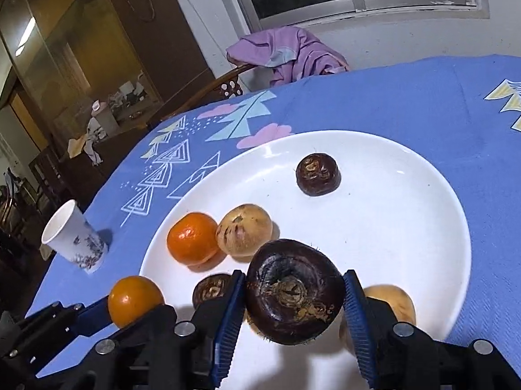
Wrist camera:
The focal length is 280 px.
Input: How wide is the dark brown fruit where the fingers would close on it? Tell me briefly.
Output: Width-wise, the dark brown fruit comes in at 1.6 inches.
